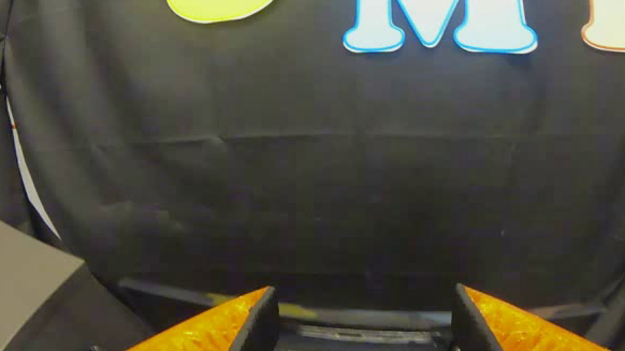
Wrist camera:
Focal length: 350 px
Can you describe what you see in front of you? A black, slightly creased fabric fills most of the view, with parts of colourful cut-out shapes along the top, including a pale letter with a blue outline. Two gripper fingers with orange surfaces reach in from the bottom, and a grey angular object sits at the lower left.
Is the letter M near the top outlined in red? No, it's outlined in blue.
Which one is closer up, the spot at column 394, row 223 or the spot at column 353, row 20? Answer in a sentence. Of the spot at column 394, row 223 and the spot at column 353, row 20, the lower depth value goes to the spot at column 353, row 20.
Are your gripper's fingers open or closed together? Your fingers are apart, with a clear gap between them.
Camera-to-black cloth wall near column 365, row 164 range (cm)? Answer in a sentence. In camera coordinates, the black cloth wall near column 365, row 164 has a depth of 68.1 cm.
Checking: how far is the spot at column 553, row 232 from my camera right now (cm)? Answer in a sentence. The camera is separated from the spot at column 553, row 232 by 64.8 cm.
